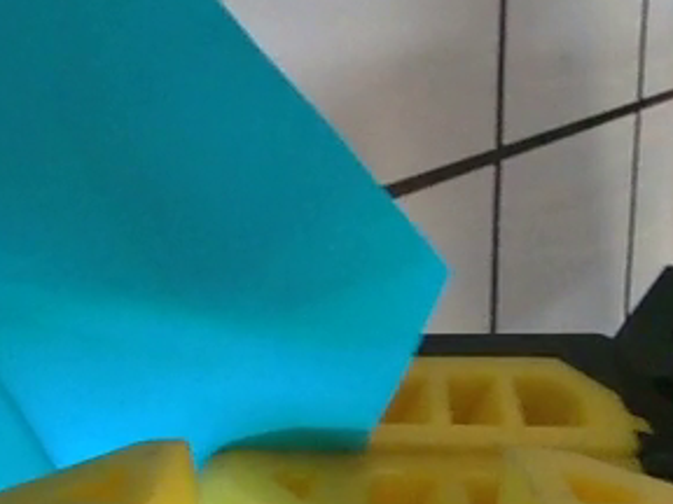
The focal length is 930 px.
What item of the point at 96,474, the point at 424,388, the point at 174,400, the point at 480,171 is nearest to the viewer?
the point at 96,474

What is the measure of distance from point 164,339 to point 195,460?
0.022 m

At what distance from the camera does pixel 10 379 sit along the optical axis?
0.126m

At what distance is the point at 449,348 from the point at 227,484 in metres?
0.045

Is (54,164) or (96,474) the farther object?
(54,164)

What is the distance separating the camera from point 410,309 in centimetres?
12.5

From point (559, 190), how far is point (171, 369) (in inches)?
6.78

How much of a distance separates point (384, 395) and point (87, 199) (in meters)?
0.049

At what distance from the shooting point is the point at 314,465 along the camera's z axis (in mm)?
133

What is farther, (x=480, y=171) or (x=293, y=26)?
(x=480, y=171)

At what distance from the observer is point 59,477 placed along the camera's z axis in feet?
0.275

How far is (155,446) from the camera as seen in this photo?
90mm

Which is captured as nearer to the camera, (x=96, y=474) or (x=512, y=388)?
(x=96, y=474)

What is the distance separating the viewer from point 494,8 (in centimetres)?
22.0

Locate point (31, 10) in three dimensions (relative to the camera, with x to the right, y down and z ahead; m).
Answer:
(-0.036, -0.028, 0.106)

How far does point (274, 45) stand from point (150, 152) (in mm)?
55

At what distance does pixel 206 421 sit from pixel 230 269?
0.025 meters

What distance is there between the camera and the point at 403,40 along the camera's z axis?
0.629ft

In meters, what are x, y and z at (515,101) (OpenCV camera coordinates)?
(0.047, -0.039, 0.238)

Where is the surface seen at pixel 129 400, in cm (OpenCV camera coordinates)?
(-2.8, 2.0, 12.8)

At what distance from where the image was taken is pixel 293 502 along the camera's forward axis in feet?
0.418

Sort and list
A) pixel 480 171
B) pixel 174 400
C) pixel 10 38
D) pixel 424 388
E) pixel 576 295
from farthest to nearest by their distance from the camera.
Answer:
1. pixel 576 295
2. pixel 480 171
3. pixel 424 388
4. pixel 174 400
5. pixel 10 38

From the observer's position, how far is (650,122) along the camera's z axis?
1.061 feet
